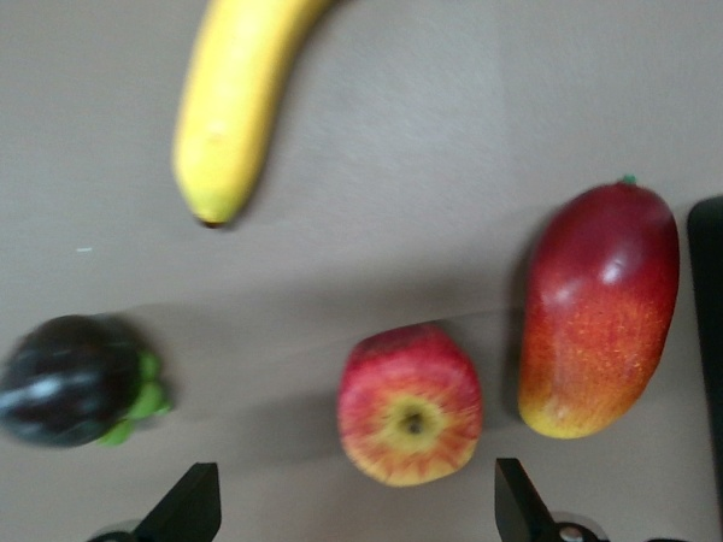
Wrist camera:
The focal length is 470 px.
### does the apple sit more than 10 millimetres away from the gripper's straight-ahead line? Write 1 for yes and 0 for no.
1

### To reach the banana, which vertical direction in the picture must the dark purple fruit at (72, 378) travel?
Up.

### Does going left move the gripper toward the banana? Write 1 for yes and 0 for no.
1

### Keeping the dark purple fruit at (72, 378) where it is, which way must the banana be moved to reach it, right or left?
Left.

